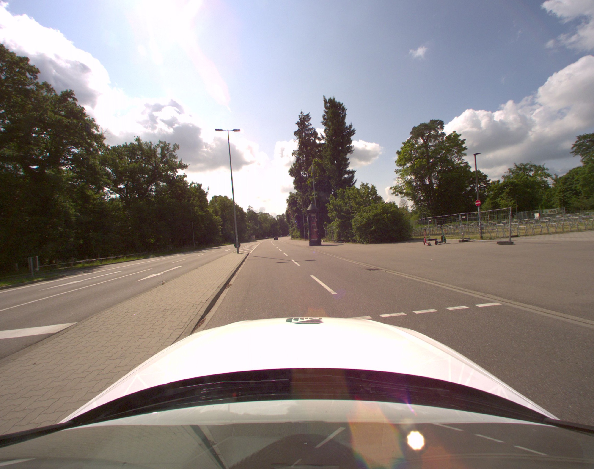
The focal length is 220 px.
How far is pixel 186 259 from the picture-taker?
19.8 meters

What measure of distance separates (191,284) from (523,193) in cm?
9865

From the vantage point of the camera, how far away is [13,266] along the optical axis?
19423 millimetres

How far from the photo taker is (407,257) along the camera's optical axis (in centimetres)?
1149

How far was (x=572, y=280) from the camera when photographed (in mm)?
5373

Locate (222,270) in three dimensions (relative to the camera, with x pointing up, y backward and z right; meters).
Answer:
(-1.69, -10.27, -3.62)

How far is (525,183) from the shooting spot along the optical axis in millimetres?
74640

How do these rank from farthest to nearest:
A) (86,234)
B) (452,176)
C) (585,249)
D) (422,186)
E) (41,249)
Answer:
(422,186) > (452,176) > (86,234) > (41,249) > (585,249)

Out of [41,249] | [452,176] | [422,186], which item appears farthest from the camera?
[422,186]

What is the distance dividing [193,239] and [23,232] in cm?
4733

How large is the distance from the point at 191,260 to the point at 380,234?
16.9 metres

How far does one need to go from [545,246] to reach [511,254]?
8.70 ft

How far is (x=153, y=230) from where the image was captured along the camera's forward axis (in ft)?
130

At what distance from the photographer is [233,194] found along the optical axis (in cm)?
2184

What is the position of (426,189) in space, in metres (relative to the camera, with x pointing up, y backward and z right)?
(8.13, -41.50, 23.36)

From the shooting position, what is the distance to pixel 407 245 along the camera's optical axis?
684 inches

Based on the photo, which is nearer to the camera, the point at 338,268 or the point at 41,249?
the point at 338,268

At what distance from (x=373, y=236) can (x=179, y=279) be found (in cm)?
1773

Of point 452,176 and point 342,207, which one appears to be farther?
point 452,176

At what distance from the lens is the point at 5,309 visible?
6.20 meters

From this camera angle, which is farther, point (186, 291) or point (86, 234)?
point (86, 234)

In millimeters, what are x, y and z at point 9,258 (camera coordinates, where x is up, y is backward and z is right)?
(-2256, -19778, -25915)

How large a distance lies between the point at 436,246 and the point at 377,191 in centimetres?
1314
